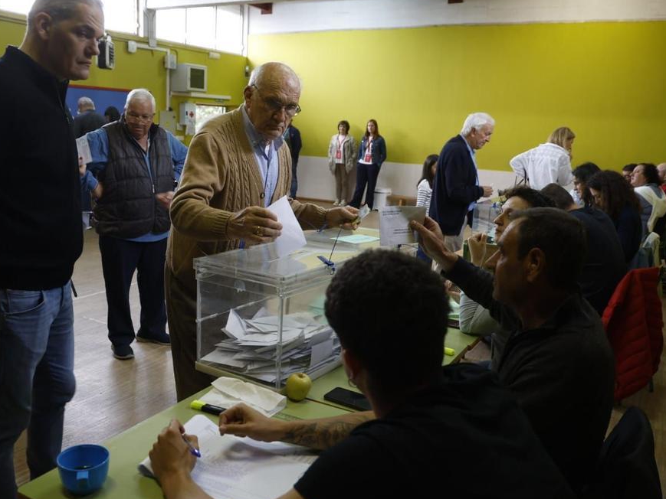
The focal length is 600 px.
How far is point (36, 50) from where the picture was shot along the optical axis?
5.28 feet

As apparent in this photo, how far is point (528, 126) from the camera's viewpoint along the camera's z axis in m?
10.7

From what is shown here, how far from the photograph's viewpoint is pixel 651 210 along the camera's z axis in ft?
19.0

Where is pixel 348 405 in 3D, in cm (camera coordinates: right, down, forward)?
(4, 43, 166)

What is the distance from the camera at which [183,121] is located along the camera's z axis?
10.9 metres

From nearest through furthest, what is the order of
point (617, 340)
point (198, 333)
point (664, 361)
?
point (198, 333), point (617, 340), point (664, 361)

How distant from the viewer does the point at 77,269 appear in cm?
596

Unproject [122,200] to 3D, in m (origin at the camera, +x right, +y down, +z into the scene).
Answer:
(-1.33, -0.31, 3.71)

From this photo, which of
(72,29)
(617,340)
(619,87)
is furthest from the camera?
(619,87)

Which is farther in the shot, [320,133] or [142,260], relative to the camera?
[320,133]

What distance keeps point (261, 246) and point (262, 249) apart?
0.05 meters

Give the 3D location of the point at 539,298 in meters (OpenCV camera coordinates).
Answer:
(0.53, 0.13, 1.59)

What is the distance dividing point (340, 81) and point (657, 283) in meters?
9.20

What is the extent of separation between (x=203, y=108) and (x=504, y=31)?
5.64 metres

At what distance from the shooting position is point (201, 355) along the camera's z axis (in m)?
1.95

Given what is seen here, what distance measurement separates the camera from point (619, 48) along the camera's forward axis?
10.0 meters

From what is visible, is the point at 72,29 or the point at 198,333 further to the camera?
the point at 198,333

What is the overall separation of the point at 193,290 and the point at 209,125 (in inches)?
23.6

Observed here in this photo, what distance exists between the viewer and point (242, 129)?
2161mm

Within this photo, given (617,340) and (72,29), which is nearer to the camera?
(72,29)

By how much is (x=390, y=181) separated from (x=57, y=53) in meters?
10.5

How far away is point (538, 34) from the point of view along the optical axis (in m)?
10.4

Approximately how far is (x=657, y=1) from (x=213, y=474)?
1079cm
